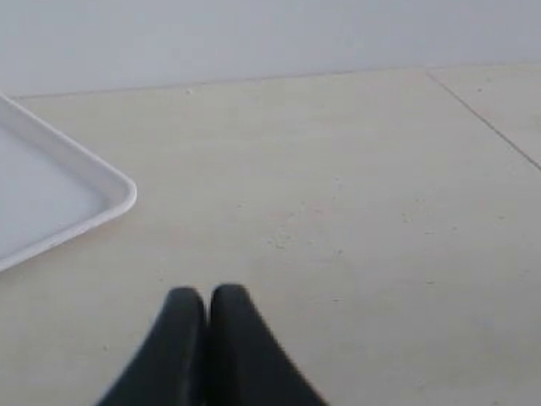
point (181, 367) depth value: 9.2 cm
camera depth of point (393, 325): 42.5 cm
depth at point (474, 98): 69.9 cm
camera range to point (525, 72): 76.2 cm
